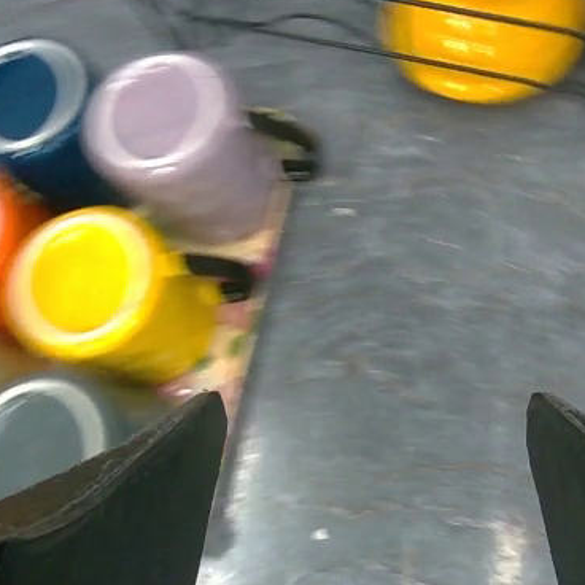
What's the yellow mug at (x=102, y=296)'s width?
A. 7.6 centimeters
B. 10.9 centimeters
A
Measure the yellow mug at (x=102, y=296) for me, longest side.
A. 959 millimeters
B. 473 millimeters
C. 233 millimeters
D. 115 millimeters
D
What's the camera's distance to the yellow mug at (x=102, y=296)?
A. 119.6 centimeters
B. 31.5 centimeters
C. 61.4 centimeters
B
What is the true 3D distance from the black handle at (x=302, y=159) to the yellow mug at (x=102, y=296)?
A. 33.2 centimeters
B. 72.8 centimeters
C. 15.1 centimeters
C
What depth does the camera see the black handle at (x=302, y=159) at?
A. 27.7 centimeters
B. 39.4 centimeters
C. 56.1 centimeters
B
